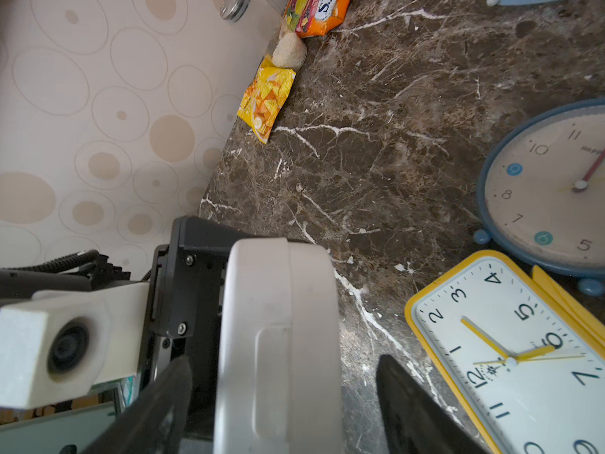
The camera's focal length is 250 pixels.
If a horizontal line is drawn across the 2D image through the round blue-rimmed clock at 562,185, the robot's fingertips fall below it.
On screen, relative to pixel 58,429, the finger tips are higher.
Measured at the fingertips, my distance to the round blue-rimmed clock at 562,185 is 25 centimeters.
